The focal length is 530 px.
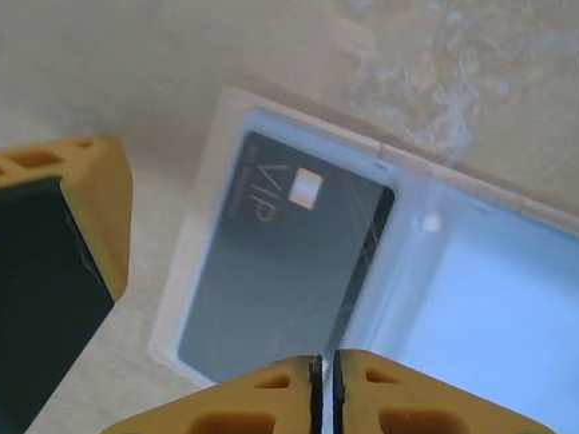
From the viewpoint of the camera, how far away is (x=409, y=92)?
154 millimetres

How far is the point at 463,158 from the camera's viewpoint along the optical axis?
0.486 ft

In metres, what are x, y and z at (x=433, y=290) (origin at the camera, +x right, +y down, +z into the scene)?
(0.043, 0.022, 0.154)

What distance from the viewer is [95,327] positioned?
0.126 metres

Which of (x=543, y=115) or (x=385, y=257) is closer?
(x=543, y=115)

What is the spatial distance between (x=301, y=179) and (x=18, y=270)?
91mm

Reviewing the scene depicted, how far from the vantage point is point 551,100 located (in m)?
0.135

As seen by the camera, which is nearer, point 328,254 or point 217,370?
point 328,254

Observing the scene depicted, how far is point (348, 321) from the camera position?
0.548 ft

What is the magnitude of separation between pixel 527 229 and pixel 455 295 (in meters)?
0.028

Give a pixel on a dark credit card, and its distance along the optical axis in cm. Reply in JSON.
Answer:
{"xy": [282, 270], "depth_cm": 17.8}

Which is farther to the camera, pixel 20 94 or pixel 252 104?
pixel 20 94

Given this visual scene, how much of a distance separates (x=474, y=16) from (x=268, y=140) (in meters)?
0.076

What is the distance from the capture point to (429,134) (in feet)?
0.500

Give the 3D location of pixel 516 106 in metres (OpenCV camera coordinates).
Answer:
(0.063, -0.031, 0.140)

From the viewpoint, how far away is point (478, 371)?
149mm

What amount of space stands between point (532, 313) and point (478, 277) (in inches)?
0.68

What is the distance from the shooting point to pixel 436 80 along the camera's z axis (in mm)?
150
